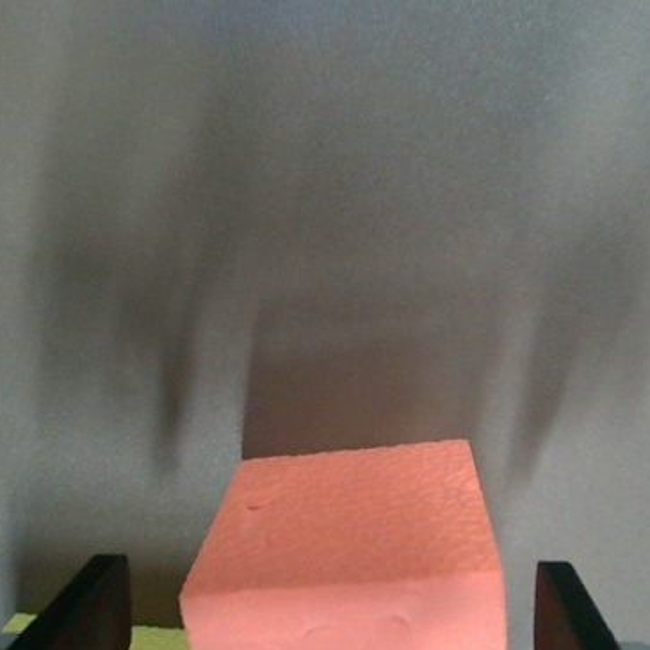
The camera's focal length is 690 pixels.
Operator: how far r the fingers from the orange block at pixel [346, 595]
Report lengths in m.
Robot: around 0.048 m
